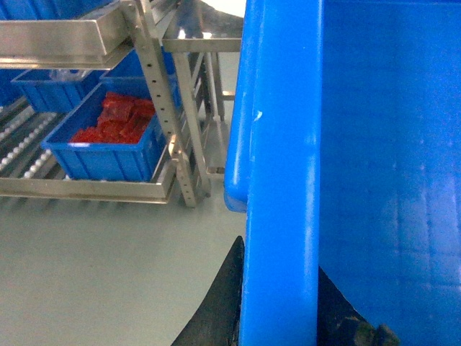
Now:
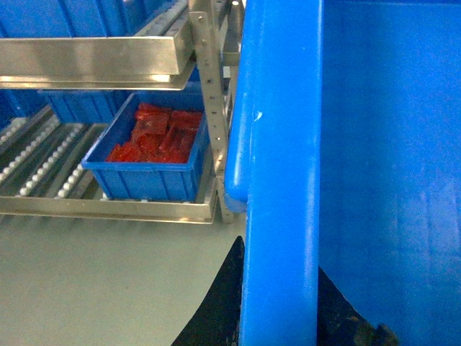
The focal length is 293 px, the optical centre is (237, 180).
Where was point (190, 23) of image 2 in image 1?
[121, 10]
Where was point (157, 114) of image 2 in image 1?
[122, 103]
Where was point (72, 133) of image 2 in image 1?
[45, 121]
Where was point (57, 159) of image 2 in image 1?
[28, 145]
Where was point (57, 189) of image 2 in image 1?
[24, 171]
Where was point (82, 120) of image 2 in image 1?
[54, 109]
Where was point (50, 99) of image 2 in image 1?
[24, 88]
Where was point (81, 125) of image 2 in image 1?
[54, 114]
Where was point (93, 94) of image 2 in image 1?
[63, 84]
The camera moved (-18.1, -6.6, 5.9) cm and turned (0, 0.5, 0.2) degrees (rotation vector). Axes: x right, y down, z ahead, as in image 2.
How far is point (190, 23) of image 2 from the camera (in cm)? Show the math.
Same point in image 1: (121, 10)
Lens distortion: small
Corrected for the turn = (121, 10) rotated by (0, -0.5, -0.2) degrees = (117, 10)
Shift in x = 117 - 190 = -73 px
Pixels from centre = 117 - 237 = -120 px
Depth = (focal length * move right - pixels from centre * move ahead) / shift = (293 * (-18.1) - (-120) * 5.9) / (-73) = (-5303.3 - (-708)) / (-73) = -4595.3 / (-73) = 62.9 cm
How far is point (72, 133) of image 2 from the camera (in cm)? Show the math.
Same point in image 1: (45, 121)
Lens distortion: small
Corrected for the turn = (45, 121) rotated by (0, -0.5, -0.2) degrees = (41, 121)
Shift in x = 41 - 72 = -31 px
Pixels from centre = 41 - 237 = -196 px
Depth = (focal length * move right - pixels from centre * move ahead) / shift = (293 * (-18.1) - (-196) * 5.9) / (-31) = (-5303.3 - (-1156.4)) / (-31) = -4146.9 / (-31) = 133.8 cm
